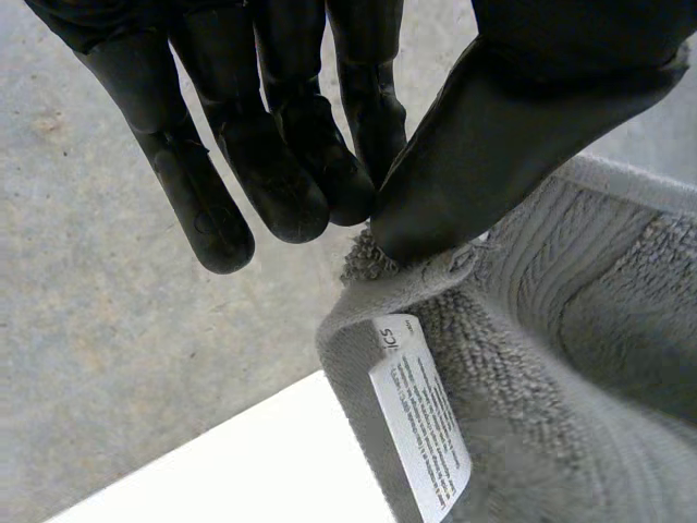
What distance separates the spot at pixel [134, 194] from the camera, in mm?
It's about 508 mm away.
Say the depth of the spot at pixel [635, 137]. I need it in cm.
Roughly 93.7 cm from the viewpoint.
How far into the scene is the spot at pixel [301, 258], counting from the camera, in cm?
Around 60.8 cm.
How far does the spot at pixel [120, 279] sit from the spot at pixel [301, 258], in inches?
Somewhere around 9.0 in.
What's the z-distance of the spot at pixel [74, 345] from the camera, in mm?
Approximately 486 mm.
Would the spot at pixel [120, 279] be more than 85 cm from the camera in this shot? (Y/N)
N.
